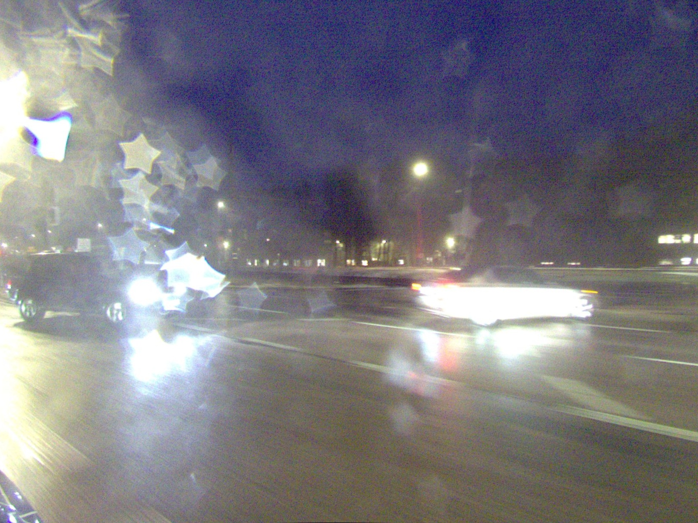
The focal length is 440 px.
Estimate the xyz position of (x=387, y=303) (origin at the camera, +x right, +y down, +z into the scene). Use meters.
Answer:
(1.39, 1.49, 15.85)

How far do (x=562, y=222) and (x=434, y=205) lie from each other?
15421mm

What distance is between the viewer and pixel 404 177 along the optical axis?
5872 centimetres

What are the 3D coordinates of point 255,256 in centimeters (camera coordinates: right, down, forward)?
(-1627, -89, 7534)

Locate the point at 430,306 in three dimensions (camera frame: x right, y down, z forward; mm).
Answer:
(1829, 992, 9841)

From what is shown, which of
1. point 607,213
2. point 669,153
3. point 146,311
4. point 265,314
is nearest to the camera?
point 146,311

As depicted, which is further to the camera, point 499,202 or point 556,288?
point 499,202

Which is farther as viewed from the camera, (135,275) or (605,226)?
(605,226)

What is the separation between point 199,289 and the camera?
23.6m

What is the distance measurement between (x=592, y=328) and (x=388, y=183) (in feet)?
171

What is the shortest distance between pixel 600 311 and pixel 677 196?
3584 centimetres

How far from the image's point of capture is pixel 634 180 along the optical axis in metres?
45.8

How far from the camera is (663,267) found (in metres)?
37.4

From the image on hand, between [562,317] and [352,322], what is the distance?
5089 millimetres

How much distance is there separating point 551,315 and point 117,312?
34.1 ft

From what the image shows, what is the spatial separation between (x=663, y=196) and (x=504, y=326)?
48261 mm

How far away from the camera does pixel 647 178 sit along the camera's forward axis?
48.0 m

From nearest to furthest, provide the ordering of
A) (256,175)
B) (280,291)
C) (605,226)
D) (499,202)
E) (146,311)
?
(146,311) → (280,291) → (256,175) → (605,226) → (499,202)

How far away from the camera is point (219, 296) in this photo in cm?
1898

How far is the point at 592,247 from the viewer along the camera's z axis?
45225 mm

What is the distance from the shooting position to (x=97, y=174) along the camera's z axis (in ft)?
145

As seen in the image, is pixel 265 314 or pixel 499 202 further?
pixel 499 202

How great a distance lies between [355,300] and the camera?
663 inches
